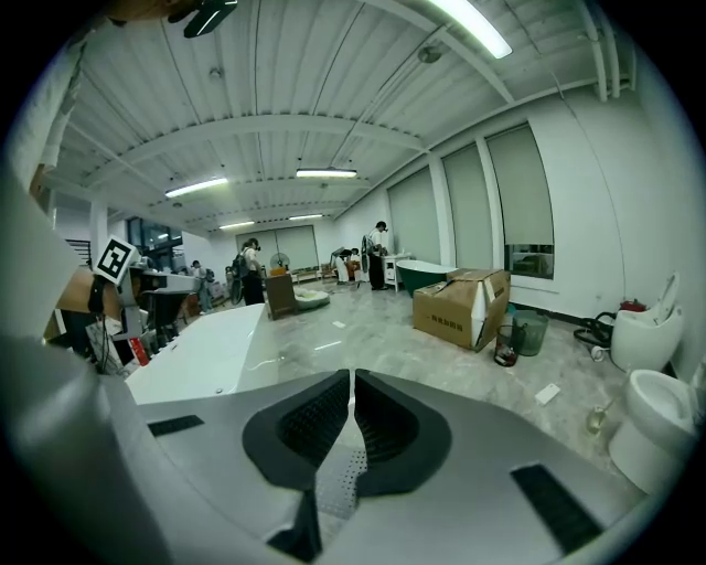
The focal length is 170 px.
[request] I want to know how far the spot at (338, 327) is from the cardboard box seen at (463, 307). Answer in feet. Just the number.
[reply] 5.1
[request] For this image, determine the depth of the spot at (338, 327). Answer in feet. Just the number.
[reply] 7.4
[request] distance from camera to the cardboard box seen at (463, 307) in feet? Just the number.
[reply] 4.1
[request] Estimate the real-world distance between the spot at (399, 286) and the spot at (305, 214). Answer in feet. Just the number.
[reply] 12.9
[request] From the camera's point of view, how much farther is the spot at (399, 286) than the spot at (418, 377) in feet? Just the number.
[reply] 9.7
[request] Depth of the spot at (225, 191) from the viewer in feet? Just the number.
[reply] 9.7
